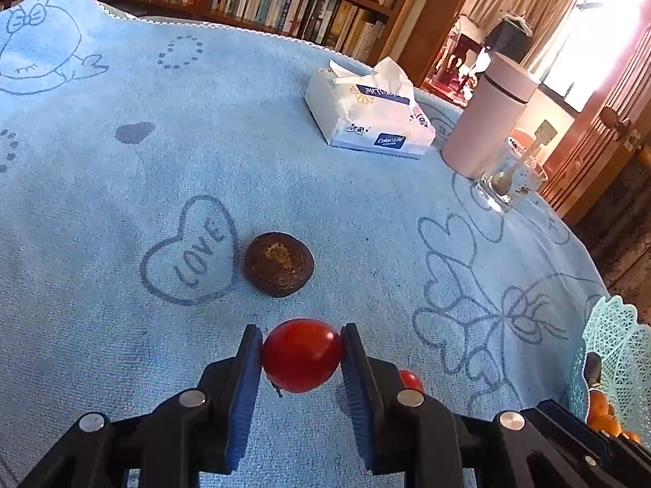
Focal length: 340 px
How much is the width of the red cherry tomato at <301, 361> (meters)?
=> My estimate is 0.030 meters.
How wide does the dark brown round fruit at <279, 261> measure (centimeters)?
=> 3.9 centimeters or so.
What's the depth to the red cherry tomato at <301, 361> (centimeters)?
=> I'd say 11.4 centimeters.
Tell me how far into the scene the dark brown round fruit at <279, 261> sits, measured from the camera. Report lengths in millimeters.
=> Looks like 187 millimeters.
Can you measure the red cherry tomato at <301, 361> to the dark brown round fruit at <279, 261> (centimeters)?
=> About 8.1 centimeters, straight-line.
